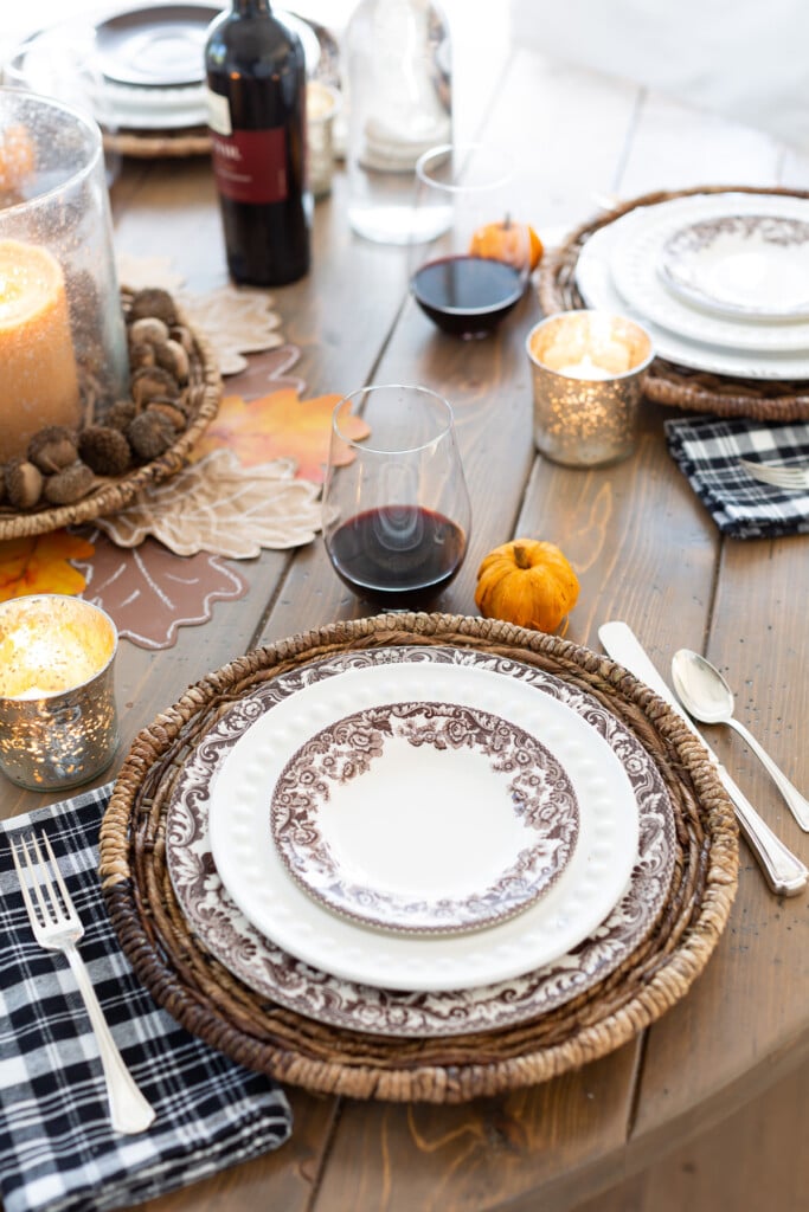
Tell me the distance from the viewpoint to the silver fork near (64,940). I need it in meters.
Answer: Approximately 1.038 m.
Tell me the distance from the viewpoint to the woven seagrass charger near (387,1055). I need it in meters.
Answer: Approximately 0.969 m.
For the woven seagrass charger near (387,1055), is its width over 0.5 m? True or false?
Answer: False.
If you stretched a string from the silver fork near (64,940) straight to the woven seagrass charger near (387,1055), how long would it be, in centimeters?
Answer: The distance is about 19.2 cm.
